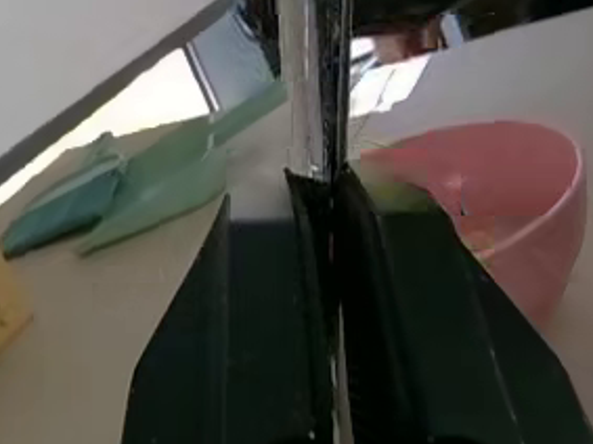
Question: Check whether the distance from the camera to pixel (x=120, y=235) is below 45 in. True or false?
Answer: True.

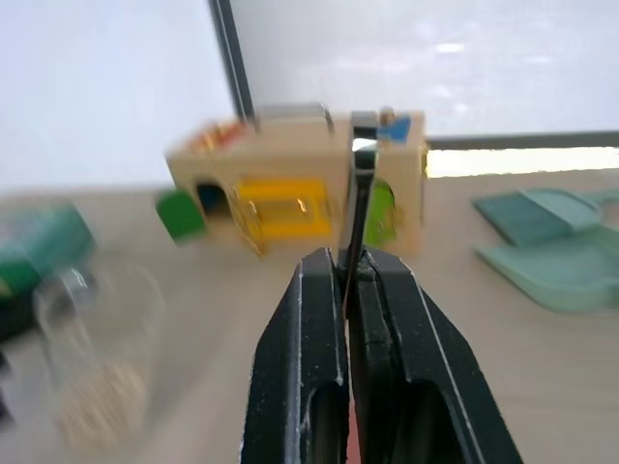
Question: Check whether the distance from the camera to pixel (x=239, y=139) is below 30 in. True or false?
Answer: True.

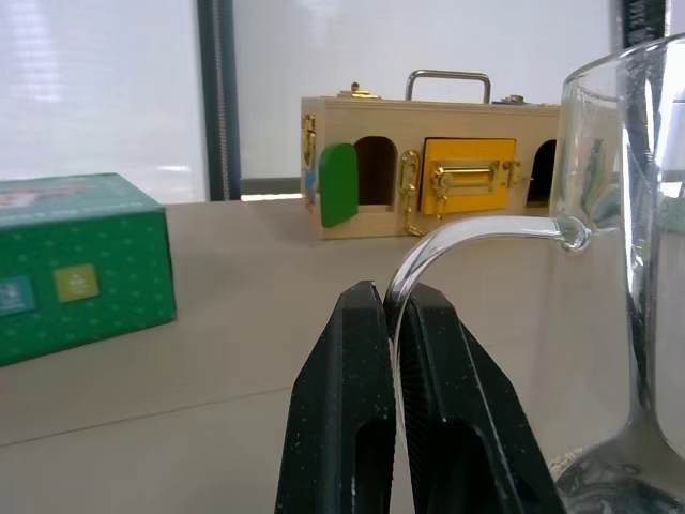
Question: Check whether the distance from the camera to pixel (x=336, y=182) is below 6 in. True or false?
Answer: False.

